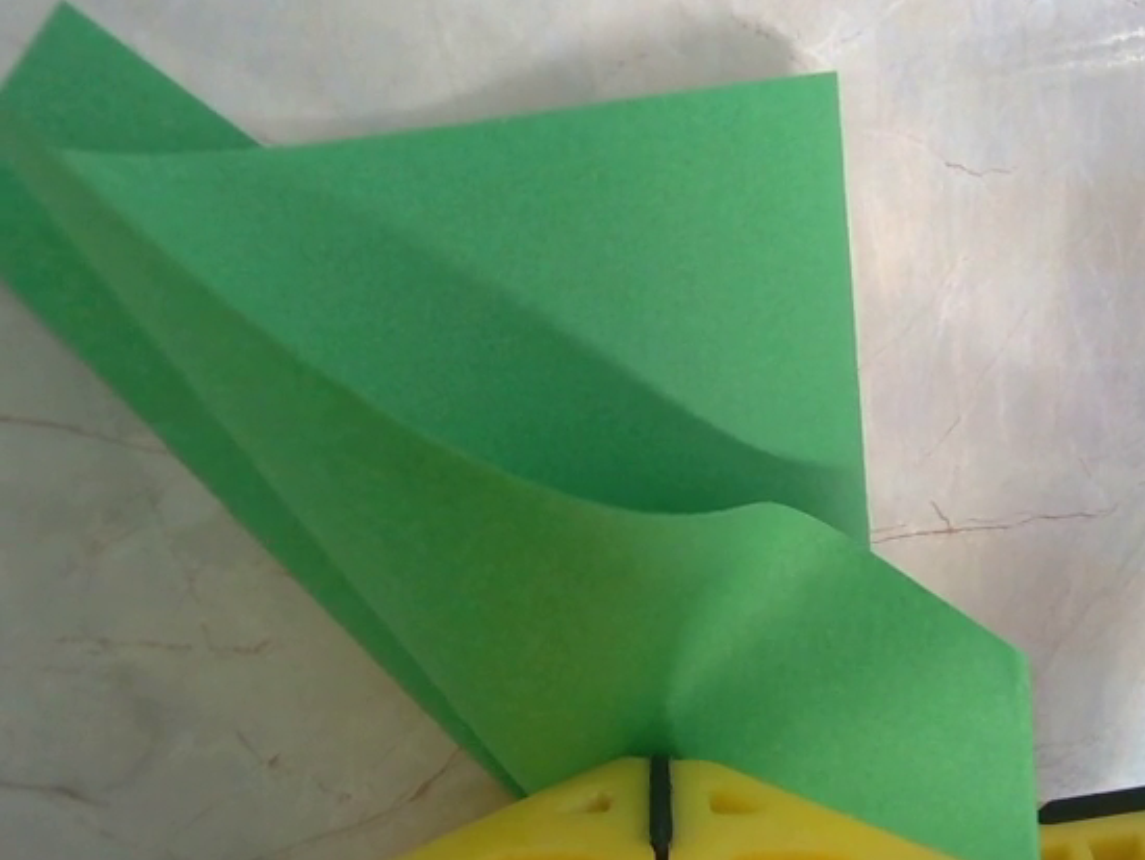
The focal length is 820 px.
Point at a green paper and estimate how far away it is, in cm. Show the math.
Position in the image: (511, 373)
Edge pixels: (496, 769), (553, 114)
Size in the image = √((553 - 496)² + (769 - 114)²) = 657 px
True size ≈ 6.4 cm
Distance = focal length × true size / size in the image = 820 × 6.4 / 657 = 8.0 cm
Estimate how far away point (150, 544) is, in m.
0.061
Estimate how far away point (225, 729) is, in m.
0.067
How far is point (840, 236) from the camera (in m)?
0.101
